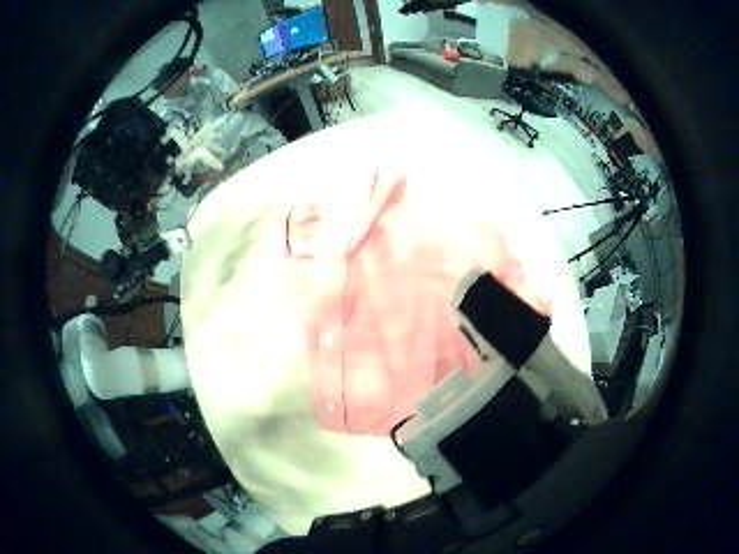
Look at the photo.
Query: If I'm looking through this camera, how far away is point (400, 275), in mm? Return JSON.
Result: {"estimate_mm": 170}
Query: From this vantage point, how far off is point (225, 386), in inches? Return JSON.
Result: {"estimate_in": 8.4}
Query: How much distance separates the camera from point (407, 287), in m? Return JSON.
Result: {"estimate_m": 0.167}
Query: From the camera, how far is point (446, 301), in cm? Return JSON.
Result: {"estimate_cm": 15.8}
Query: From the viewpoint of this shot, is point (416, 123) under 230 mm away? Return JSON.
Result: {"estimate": false}
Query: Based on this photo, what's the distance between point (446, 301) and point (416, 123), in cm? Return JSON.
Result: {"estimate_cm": 39.4}
